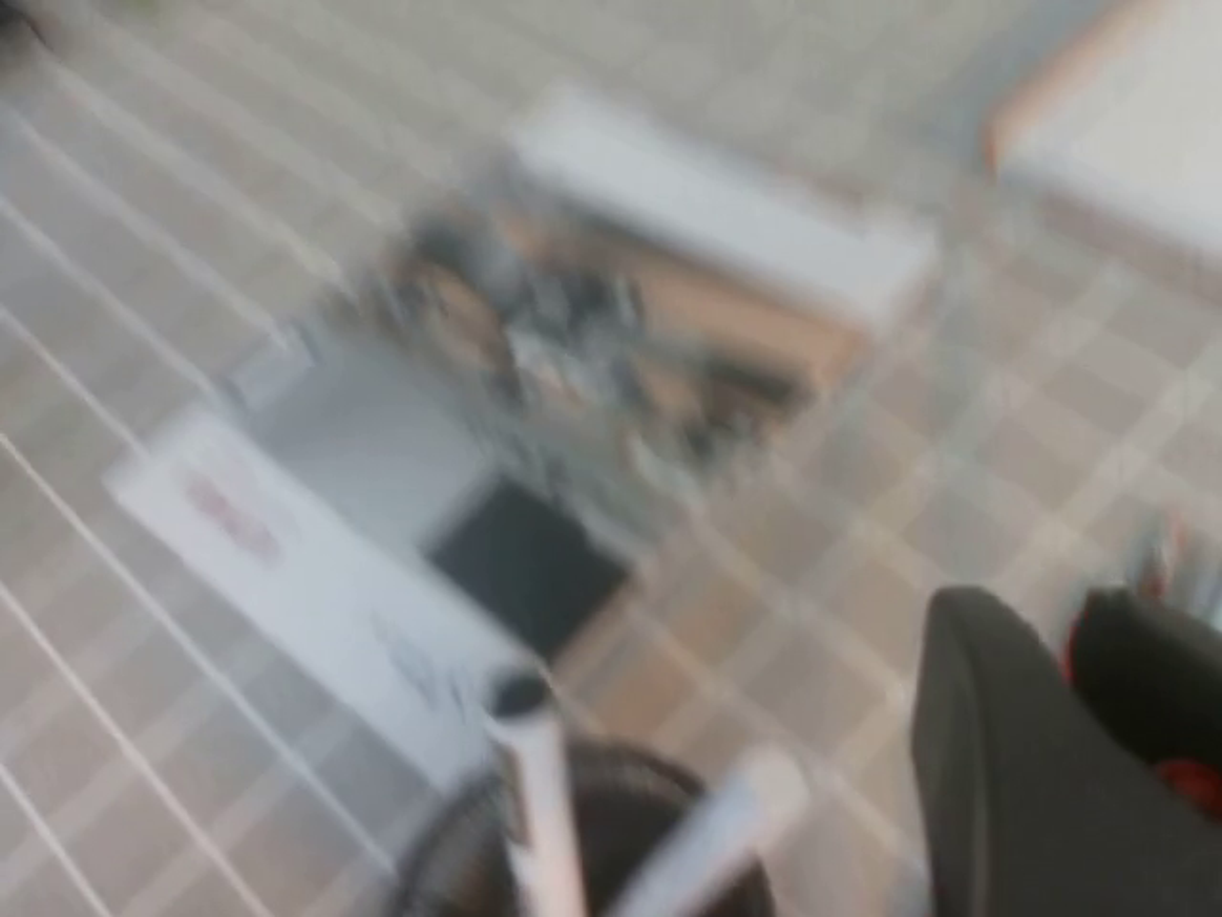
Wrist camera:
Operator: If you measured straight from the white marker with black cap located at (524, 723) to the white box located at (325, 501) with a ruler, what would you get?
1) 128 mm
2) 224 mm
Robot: 2)
